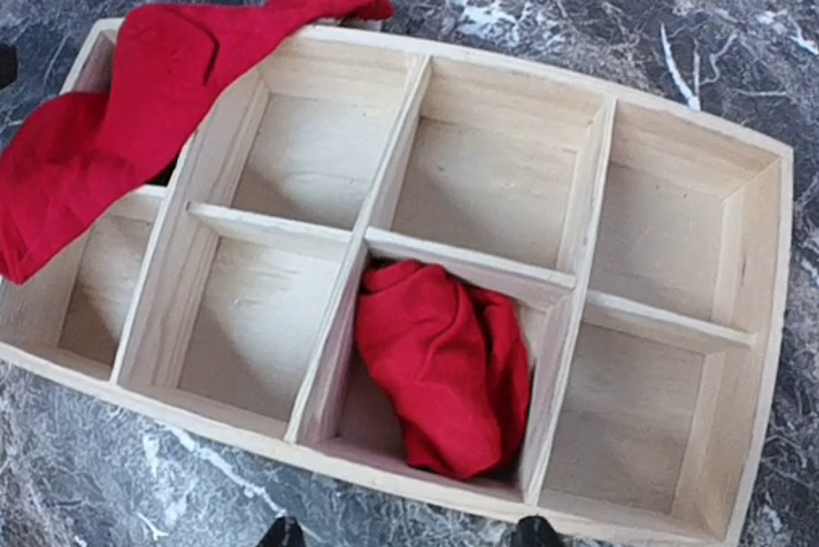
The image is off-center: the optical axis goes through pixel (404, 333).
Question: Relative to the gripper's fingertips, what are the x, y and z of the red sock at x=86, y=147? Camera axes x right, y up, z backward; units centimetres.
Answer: (-13.8, 11.0, -12.1)

